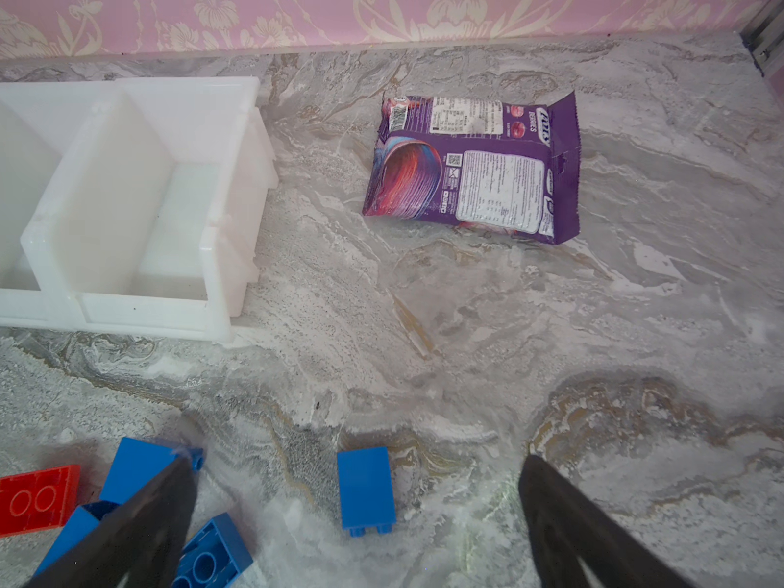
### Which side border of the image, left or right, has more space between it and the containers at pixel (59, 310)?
Right

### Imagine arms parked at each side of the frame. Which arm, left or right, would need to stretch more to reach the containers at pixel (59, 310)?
Right

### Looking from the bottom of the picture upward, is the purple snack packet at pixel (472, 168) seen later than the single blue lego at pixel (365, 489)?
Yes

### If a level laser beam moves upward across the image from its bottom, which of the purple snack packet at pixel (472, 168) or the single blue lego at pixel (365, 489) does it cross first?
The single blue lego

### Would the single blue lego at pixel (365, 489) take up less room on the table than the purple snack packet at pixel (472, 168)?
Yes

